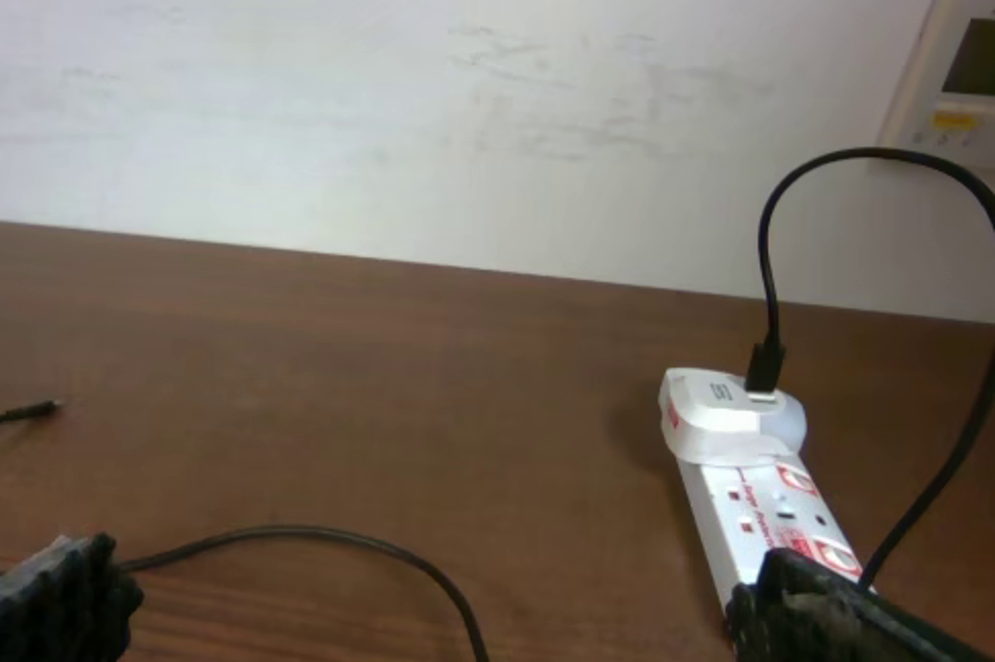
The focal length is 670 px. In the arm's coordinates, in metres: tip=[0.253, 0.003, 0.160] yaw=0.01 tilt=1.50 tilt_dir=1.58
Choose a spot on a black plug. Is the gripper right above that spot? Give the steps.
Black plug: pixel (765, 372)
Where the gripper would land: below the picture
Error right in the picture ≈ 0.182 m
Error up in the picture ≈ 0.243 m
Picture right, in the arm's axes = (cos(yaw), sin(yaw)) = (cos(0.01), sin(0.01)) = (1.000, 0.010)
Picture up, in the arm's axes = (-sin(yaw), cos(yaw)) = (-0.010, 1.000)
Move = error right × picture right + error up × picture up = 0.182 × (1.000, 0.010) + 0.243 × (-0.010, 1.000) = (0.180, 0.245) m
New position = tip + move = (0.253, 0.003) + (0.180, 0.245) = (0.433, 0.248) m
Length of the move = √(0.180² + 0.245²) = 0.304 m
Lined up (within 0.02 m)? 0.304 ≥ 0.02, so no
